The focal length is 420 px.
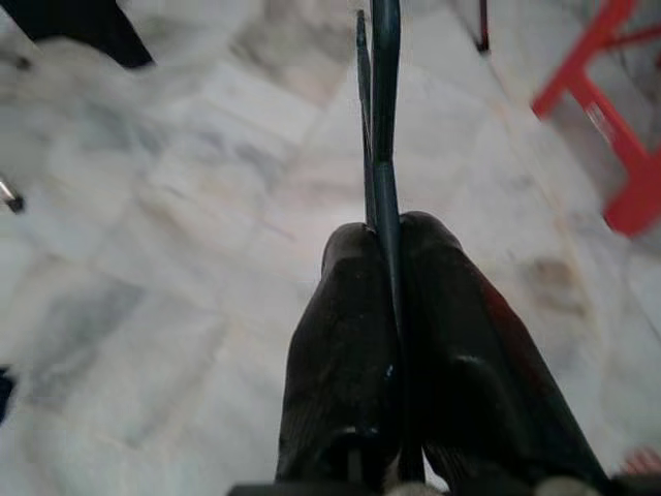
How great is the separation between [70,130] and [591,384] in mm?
1175

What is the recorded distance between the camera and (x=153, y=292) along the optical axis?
79.6 centimetres

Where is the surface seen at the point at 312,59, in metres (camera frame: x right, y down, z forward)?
(-0.045, -0.437, 0.977)

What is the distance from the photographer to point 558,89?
807 mm

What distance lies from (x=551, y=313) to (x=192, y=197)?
2.353ft

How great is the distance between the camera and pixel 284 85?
37.48 inches

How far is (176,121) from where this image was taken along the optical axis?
941mm

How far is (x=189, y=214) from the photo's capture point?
84.6cm

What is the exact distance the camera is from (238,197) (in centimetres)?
84.9

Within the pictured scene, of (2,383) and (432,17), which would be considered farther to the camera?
(432,17)

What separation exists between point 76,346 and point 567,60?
105.8 cm

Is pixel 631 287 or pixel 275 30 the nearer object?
pixel 631 287

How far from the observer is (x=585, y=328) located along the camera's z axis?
28.00 inches

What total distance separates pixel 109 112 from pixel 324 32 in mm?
546

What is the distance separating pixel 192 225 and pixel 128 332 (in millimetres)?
233

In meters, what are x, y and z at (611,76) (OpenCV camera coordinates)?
(0.610, -0.366, 0.902)

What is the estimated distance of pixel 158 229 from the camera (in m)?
0.840

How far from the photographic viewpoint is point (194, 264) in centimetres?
80.6

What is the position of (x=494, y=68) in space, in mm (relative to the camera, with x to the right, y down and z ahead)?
(363, -393, 924)

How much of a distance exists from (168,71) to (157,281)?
53.9 centimetres
